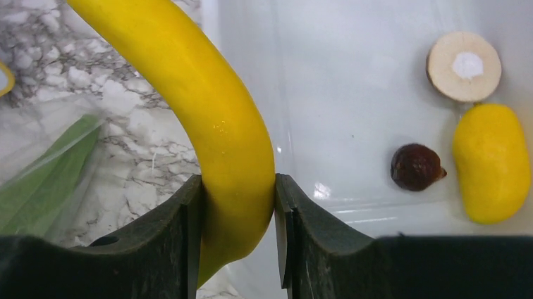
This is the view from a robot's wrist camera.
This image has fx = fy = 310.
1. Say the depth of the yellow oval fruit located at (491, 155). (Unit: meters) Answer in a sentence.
From the viewpoint of this photo, the yellow oval fruit located at (491, 155) is 0.290 m away.
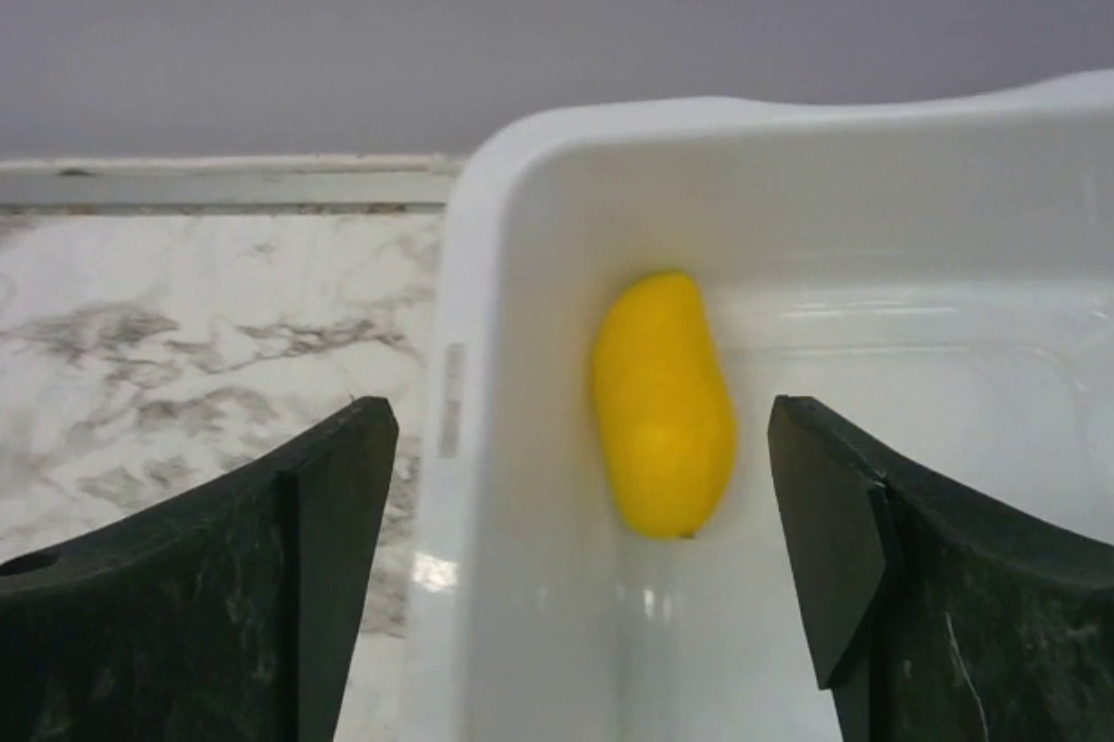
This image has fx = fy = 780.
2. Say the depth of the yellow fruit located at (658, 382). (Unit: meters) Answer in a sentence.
From the viewpoint of this photo, the yellow fruit located at (658, 382) is 0.346 m away.
